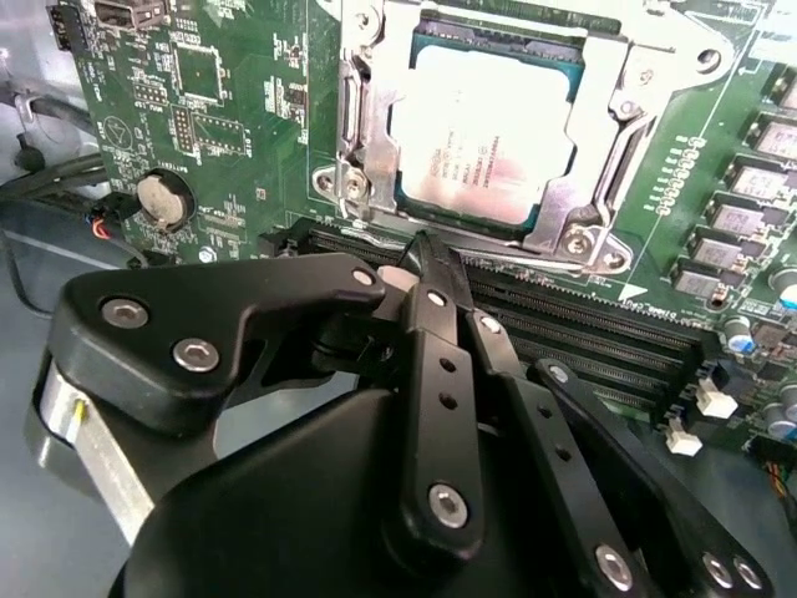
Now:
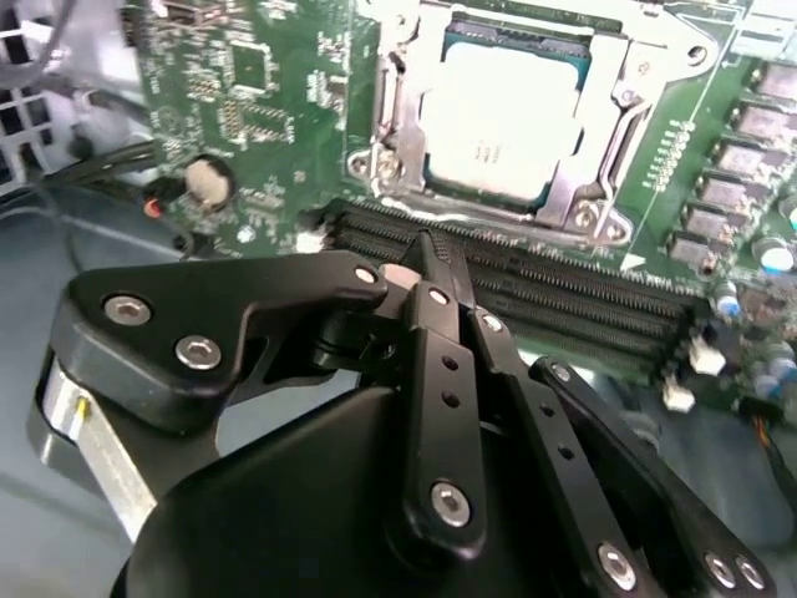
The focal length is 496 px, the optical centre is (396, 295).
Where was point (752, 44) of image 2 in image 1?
[776, 47]
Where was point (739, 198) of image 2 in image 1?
[756, 225]
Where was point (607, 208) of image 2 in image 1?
[603, 233]
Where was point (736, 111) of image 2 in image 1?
[754, 126]
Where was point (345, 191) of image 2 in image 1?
[311, 210]
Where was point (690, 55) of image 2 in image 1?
[701, 60]
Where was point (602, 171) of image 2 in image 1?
[597, 192]
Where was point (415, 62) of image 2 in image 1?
[381, 68]
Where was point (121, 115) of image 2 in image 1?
[69, 124]
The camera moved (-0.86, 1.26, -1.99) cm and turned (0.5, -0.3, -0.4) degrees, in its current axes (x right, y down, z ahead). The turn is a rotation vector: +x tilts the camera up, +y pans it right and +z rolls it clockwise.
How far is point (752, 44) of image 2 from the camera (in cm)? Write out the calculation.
In image 1: (776, 47)
Lens distortion: small
Without the rotation = (776, 47) rotated by (-0.5, 0.3, 0.4) degrees = (780, 54)
Disparity in x = 780 - 752 = 28 px
Pixels from centre = 780 - 396 = 384 px
Depth = (focal length * move right - pixels from centre * move ahead) / disparity = (496 * (-0.86) - 384 * (-1.99)) / 28 = (-426.56 - (-764.16)) / 28 = 337.6 / 28 = 12.1 cm
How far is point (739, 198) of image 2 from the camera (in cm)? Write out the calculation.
In image 1: (756, 225)
Lens distortion: small
Without the rotation = (756, 225) rotated by (-0.5, 0.3, 0.4) degrees = (760, 232)
Disparity in y = 232 - 198 = 34 px
Pixels from centre = 232 - 295 = -63 px
Depth = (focal length * move down - pixels from centre * move ahead) / disparity = (496 * 1.26 - (-63) * (-1.99)) / 34 = (624.96 - 125.37) / 34 = 499.59 / 34 = 14.7 cm
